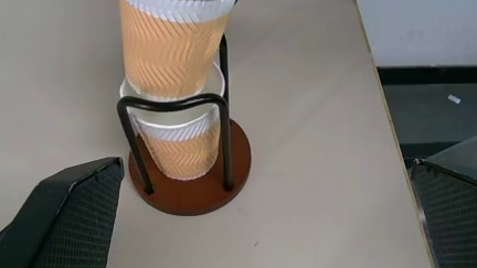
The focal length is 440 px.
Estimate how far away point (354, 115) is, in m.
0.397
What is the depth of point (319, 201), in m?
0.355
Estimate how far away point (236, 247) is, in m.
0.338
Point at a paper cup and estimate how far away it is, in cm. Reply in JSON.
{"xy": [172, 24], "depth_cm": 22.9}
